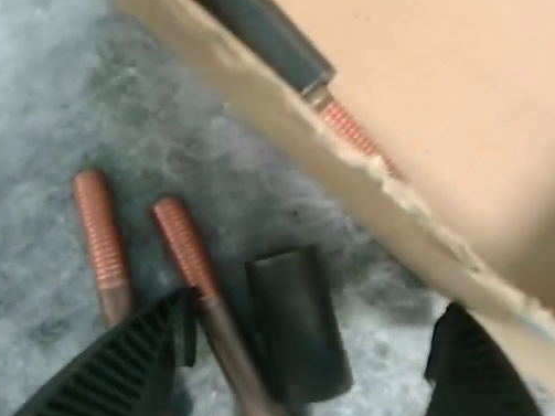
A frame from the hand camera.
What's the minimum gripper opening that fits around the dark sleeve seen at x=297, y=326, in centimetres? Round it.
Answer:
roughly 2 cm
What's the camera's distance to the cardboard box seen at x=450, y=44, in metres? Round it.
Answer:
I'd estimate 0.14 m.
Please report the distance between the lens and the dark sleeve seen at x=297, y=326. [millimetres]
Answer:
It's about 118 mm away.
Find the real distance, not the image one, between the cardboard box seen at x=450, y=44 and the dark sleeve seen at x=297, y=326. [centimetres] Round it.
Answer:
I'd say 9 cm.
